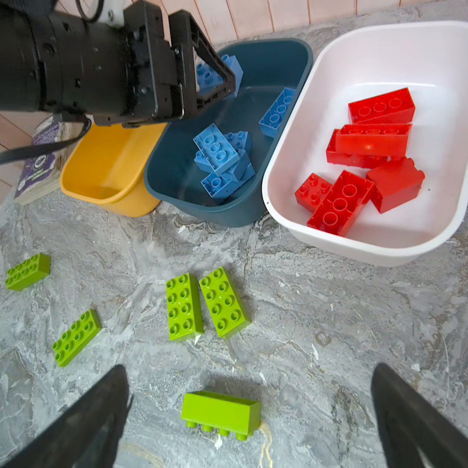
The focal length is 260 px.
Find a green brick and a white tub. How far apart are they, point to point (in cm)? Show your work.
Green brick: pixel (185, 311), depth ≈ 28.2 cm
White tub: pixel (436, 57), depth ≈ 28.2 cm
Difference in the image plane ≈ 37.4 cm
Depth difference = 28.2 − 28.2 = 0.0 cm
Total distance = √(difference in the image plane² + depth difference²) = √(37.4² + 0.0²) = 37.4 cm
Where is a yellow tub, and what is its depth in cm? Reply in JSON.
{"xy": [104, 168], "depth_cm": 44.5}
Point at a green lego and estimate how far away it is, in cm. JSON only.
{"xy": [213, 410], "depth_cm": 22.1}
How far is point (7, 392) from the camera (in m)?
0.35
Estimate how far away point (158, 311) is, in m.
0.32
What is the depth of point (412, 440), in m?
0.07
